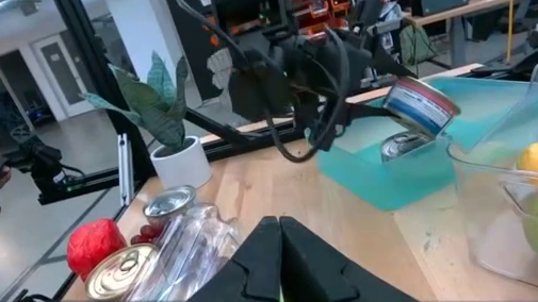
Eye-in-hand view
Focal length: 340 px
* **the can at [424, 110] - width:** 0.052m
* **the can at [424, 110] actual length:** 0.075m
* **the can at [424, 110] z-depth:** 0.395m
